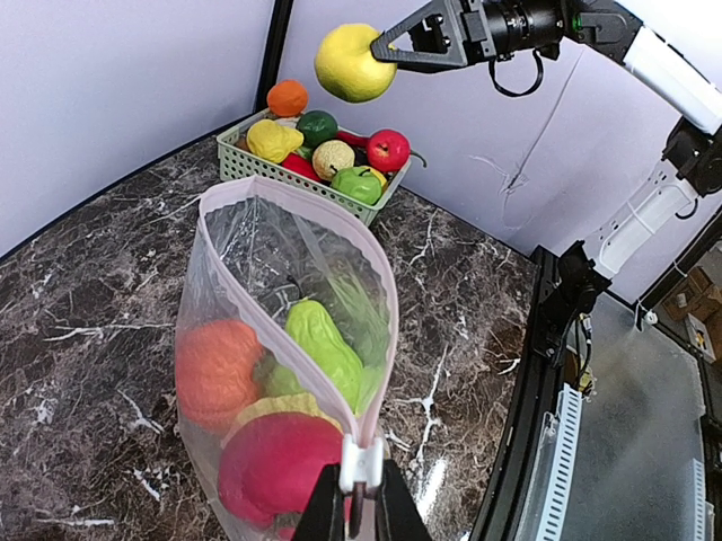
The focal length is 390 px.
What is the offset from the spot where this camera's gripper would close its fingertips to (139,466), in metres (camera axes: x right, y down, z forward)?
(-0.213, 0.138, 0.219)

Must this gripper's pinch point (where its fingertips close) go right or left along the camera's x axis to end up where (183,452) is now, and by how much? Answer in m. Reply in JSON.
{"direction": "left", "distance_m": 0.172}

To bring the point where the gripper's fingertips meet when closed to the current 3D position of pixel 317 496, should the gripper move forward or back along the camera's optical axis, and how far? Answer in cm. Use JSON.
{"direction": "back", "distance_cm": 1.9}

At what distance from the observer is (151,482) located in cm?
30.5

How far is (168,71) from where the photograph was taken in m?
0.57

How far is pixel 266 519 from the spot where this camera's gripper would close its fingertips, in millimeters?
121

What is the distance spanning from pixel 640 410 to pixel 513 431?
0.31 m

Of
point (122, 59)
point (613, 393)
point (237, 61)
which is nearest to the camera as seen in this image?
point (122, 59)

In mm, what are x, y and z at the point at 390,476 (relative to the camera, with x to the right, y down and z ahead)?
(9, 47, 80)

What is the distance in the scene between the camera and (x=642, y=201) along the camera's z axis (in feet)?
1.39

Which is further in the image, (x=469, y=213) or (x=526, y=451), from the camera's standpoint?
(x=469, y=213)

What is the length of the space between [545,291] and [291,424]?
2.022 ft

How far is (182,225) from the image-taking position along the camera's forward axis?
0.54 m

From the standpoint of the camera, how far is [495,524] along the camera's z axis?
0.35 meters

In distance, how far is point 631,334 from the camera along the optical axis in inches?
26.03

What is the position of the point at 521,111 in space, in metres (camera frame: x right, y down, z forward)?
(0.323, -0.306, 0.643)

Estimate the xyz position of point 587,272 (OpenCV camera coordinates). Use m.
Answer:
(0.348, 0.000, 0.499)

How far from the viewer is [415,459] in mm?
398

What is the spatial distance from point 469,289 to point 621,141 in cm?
41.6

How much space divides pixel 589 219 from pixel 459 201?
0.29 metres

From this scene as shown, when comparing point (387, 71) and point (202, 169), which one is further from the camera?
point (202, 169)

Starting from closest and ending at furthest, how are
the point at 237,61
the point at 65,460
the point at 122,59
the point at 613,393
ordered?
the point at 65,460, the point at 122,59, the point at 613,393, the point at 237,61

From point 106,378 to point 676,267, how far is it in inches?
39.32

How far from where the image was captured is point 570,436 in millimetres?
460

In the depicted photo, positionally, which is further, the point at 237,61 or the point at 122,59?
the point at 237,61

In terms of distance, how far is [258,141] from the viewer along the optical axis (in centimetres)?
55.6

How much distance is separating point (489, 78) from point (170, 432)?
750 mm
